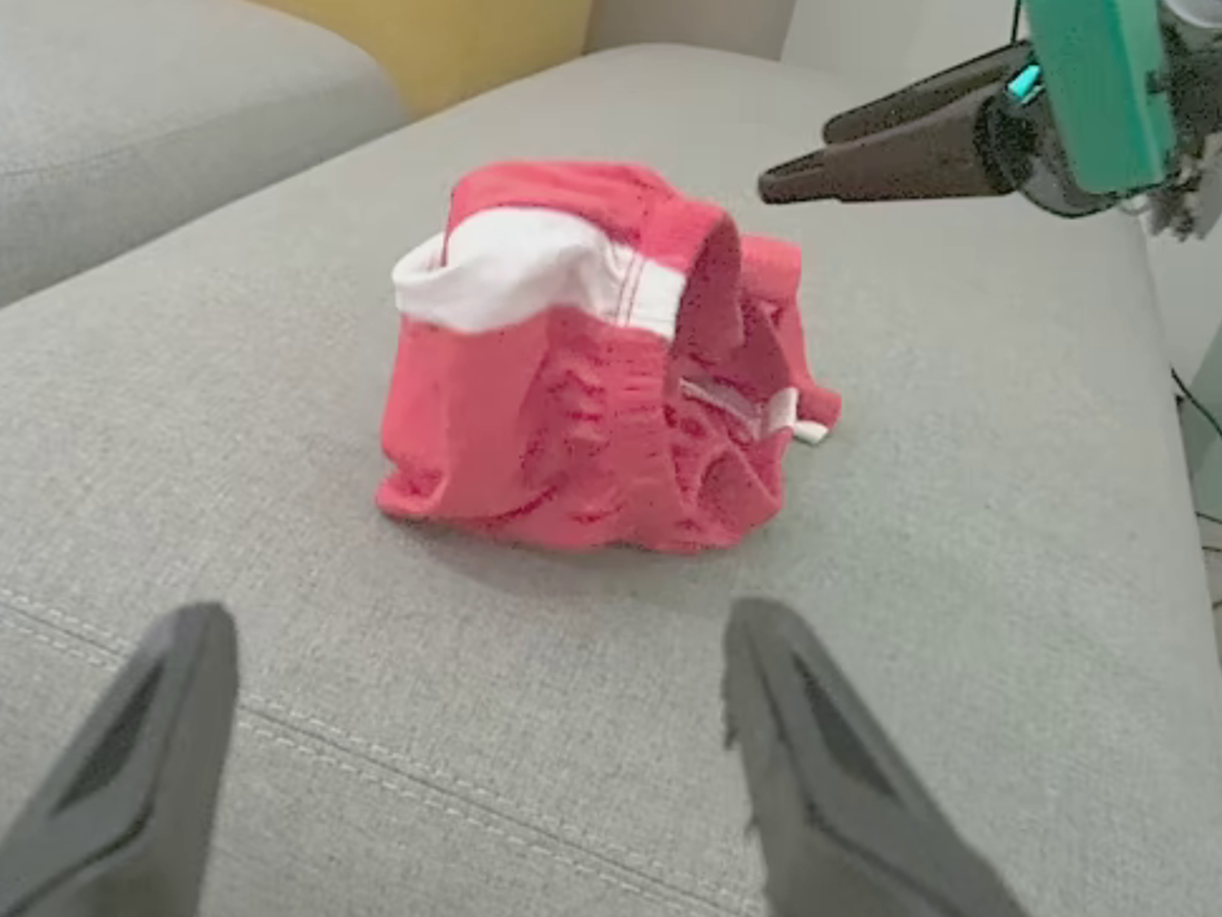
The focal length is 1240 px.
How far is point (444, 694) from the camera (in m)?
0.368
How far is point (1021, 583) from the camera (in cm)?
44.9
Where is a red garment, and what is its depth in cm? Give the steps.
Position in the image: (603, 394)
Endpoints: (602, 545), (627, 168)
Span in the image = √((627 − 602)² + (545 − 168)²) = 378 px
Actual span ≈ 11.6 cm
Distance = focal length × actual span ÷ span in the image = 1240 × 11.6 ÷ 378 = 38.1 cm
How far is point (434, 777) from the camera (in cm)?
35.4
